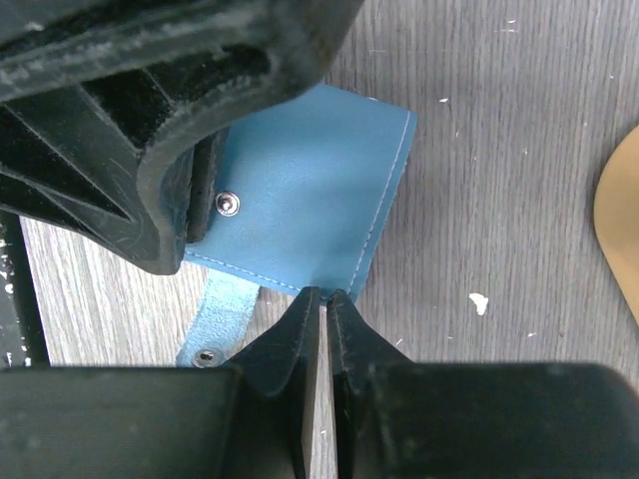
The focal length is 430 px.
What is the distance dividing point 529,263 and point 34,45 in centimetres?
17.4

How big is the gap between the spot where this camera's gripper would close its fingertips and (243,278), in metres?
0.028

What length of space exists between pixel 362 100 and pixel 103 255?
0.124 meters

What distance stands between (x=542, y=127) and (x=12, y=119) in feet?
0.533

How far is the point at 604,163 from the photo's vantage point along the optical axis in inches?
6.34

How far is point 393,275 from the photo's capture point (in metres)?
0.177

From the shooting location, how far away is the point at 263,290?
0.594 ft

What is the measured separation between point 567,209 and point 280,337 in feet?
0.430

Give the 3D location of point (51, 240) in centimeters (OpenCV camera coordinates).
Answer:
(-11.2, 0.1, 18.2)

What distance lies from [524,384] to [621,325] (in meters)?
0.183

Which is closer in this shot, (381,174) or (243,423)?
(243,423)

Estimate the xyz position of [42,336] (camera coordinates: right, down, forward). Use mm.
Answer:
(-125, 44, 195)

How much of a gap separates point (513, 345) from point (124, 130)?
0.569ft

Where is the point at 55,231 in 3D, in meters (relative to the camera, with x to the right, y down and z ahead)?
(-0.110, -0.003, 0.181)

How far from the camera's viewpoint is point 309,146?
0.464 ft

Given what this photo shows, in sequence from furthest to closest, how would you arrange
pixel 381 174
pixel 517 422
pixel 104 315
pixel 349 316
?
pixel 104 315
pixel 381 174
pixel 349 316
pixel 517 422

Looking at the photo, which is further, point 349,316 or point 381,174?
point 381,174

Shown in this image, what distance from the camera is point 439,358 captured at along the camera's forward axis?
18.5cm

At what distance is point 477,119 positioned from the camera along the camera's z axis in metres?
0.160

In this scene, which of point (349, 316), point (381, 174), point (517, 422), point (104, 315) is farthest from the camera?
point (104, 315)

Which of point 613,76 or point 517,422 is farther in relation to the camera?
point 613,76

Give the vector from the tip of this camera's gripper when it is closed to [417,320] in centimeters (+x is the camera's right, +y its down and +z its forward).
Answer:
(4.1, 1.4, 3.2)

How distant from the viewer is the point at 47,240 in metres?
0.182

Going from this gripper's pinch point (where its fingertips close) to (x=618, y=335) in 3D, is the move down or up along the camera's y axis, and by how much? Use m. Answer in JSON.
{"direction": "down", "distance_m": 0.021}

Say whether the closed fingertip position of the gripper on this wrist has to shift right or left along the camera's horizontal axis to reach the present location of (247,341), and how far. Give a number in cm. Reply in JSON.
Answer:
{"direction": "left", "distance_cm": 3.2}

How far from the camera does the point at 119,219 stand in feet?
0.360

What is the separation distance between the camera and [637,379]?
18.2 centimetres
